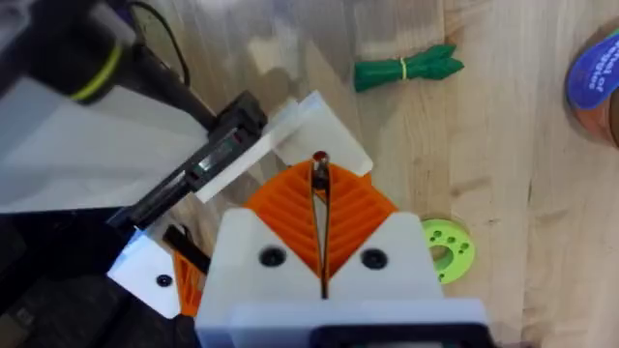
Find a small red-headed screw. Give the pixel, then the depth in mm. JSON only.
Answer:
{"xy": [319, 159], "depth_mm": 198}

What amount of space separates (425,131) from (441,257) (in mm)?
163

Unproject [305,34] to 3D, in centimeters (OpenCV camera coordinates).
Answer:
(-0.8, -12.8, 33.6)

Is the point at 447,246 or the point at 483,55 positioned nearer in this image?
the point at 483,55

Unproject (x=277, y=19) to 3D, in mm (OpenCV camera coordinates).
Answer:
(-34, -140, 331)

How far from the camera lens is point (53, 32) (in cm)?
7.3

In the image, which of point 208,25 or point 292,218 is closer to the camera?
point 292,218

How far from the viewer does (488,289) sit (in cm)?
45.8

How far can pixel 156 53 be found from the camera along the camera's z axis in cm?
34.0

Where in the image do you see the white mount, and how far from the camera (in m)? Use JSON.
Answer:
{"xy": [323, 123], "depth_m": 0.196}

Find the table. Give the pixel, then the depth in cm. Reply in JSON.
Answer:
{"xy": [504, 193], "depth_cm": 40.3}

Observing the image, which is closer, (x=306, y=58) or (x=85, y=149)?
(x=85, y=149)

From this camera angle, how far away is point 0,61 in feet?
0.228

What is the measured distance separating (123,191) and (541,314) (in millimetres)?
534

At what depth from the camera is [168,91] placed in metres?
0.189

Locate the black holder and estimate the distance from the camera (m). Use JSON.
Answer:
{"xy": [209, 154], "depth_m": 0.180}

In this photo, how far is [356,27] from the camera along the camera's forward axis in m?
0.334

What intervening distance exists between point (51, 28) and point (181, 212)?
14.38 inches

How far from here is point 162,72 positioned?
188 millimetres

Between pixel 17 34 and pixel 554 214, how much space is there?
0.490 metres

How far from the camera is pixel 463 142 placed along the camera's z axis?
1.244ft
